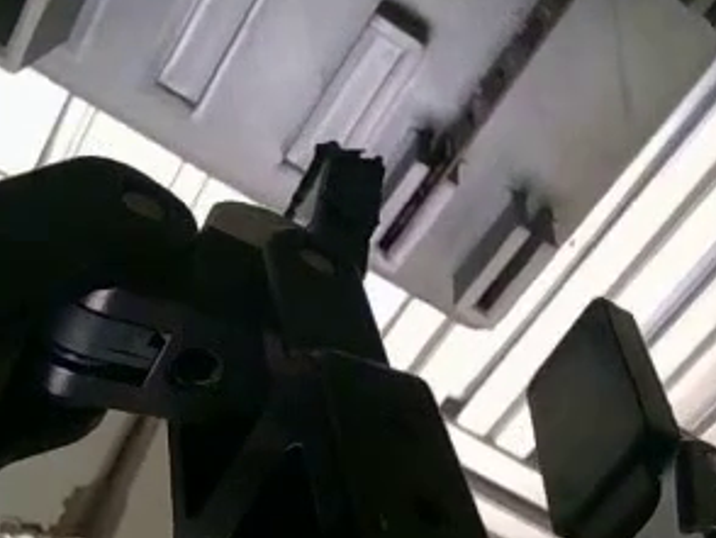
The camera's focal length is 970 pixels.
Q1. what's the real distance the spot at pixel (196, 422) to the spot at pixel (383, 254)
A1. Roughly 19.0 cm.

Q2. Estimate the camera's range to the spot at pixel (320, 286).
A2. Roughly 11.2 cm.

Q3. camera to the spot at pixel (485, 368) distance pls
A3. Roughly 34.1 cm.

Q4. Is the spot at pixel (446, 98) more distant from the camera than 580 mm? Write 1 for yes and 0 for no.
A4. 0

